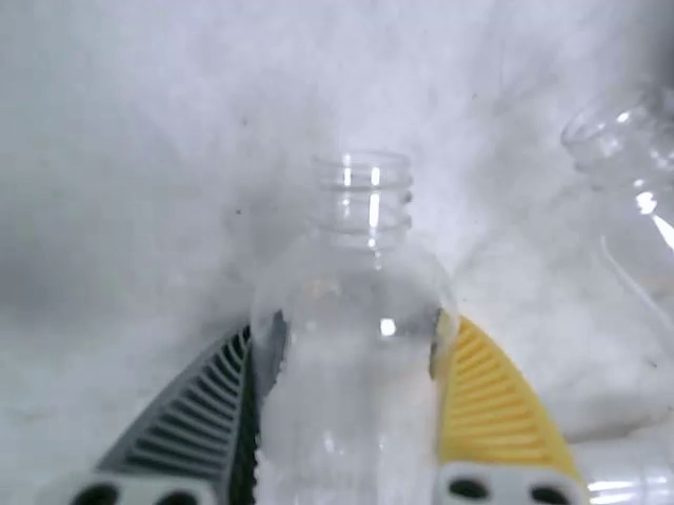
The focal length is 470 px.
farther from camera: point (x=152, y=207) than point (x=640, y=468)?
No.
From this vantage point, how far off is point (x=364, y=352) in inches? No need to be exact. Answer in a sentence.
The camera sees point (x=364, y=352) at a depth of 5 in.
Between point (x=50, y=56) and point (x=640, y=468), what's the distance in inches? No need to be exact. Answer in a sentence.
The estimated distance from point (x=640, y=468) to point (x=50, y=56) is 7 in.
